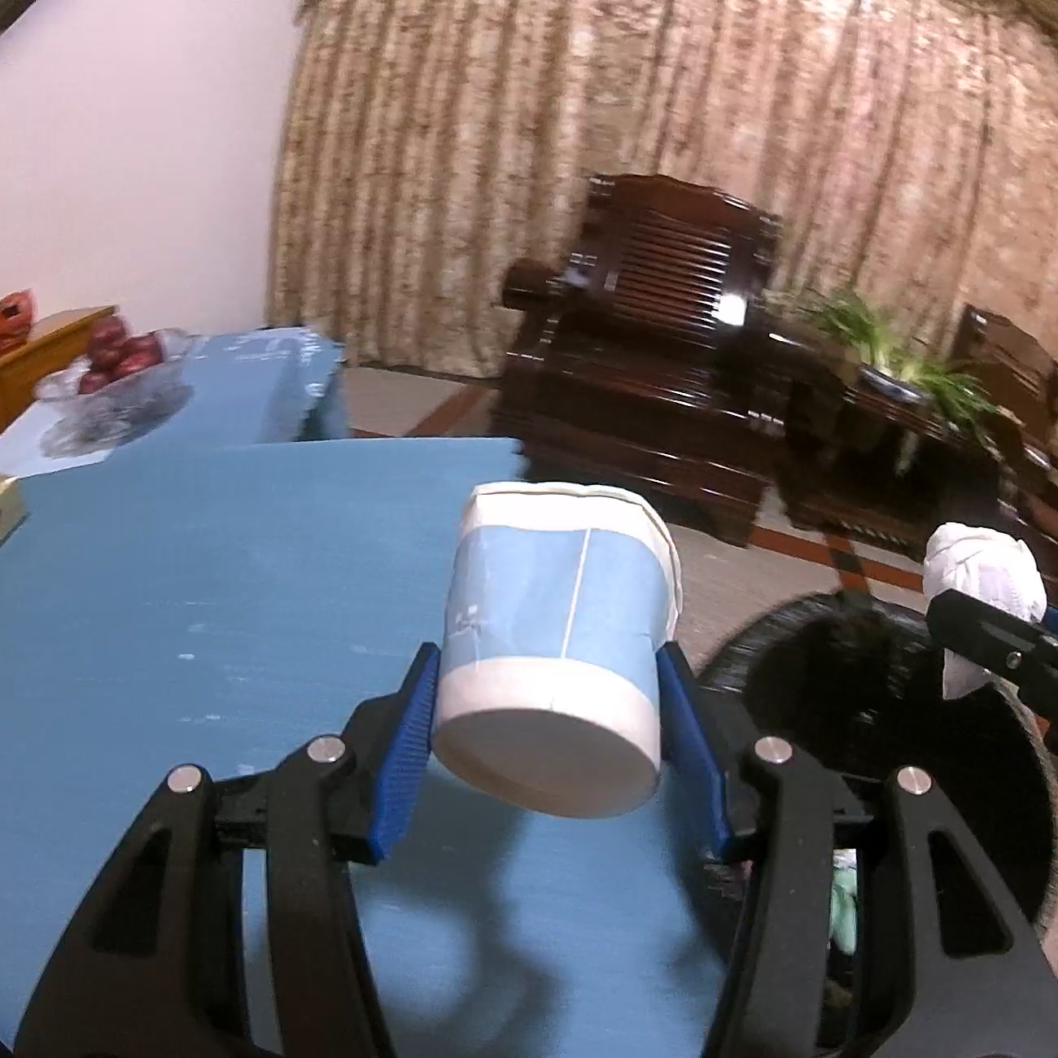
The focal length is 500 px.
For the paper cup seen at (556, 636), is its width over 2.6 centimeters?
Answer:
Yes.
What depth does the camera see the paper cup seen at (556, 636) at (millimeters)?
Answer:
From where the picture was taken, the paper cup seen at (556, 636) is about 92 millimeters away.
